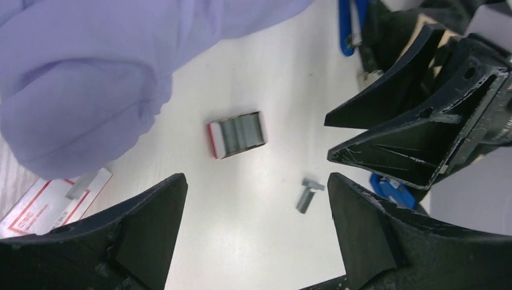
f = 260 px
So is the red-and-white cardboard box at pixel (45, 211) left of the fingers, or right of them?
Left

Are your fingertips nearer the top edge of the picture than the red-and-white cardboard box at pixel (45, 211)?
Yes

